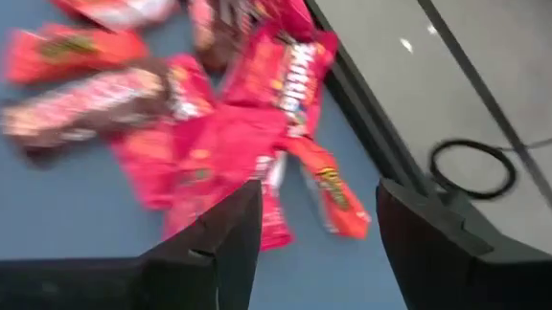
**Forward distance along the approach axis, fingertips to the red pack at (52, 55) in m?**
0.085 m

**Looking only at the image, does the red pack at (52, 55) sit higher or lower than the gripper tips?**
higher

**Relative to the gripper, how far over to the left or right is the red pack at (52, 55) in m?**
left 0.146 m

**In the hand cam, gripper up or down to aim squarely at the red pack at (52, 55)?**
up

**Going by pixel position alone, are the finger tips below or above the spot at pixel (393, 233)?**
above

